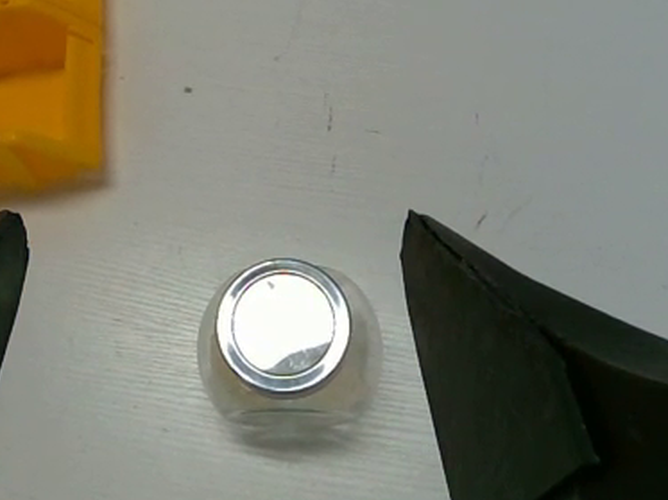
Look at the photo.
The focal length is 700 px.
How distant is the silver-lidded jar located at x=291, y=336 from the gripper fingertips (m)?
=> 0.214
